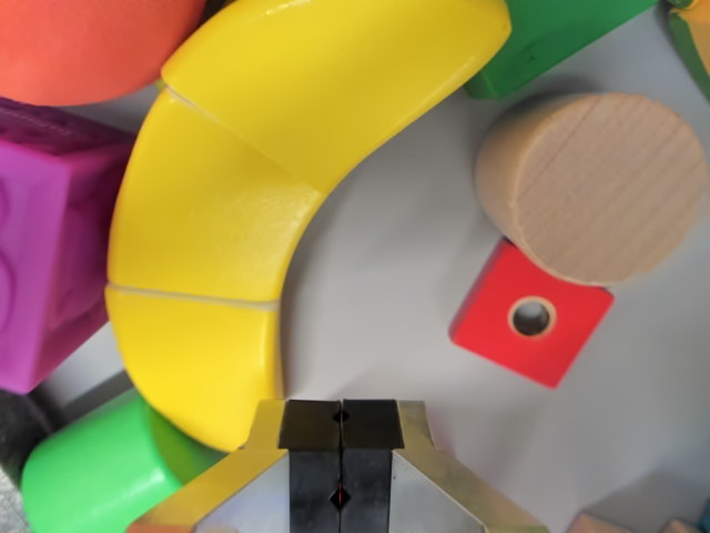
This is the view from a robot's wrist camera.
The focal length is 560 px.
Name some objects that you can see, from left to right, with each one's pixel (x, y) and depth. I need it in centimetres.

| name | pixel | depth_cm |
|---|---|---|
| orange-red round toy | [54, 52] | 9.0 |
| purple toy brick | [61, 173] | 11.1 |
| orange and green toy | [112, 465] | 14.5 |
| yellow toy banana | [270, 104] | 10.8 |
| red block with hole | [534, 323] | 17.1 |
| orange and green toy | [545, 33] | 12.2 |
| wooden cylinder | [595, 190] | 12.0 |
| dark green block | [681, 32] | 14.4 |

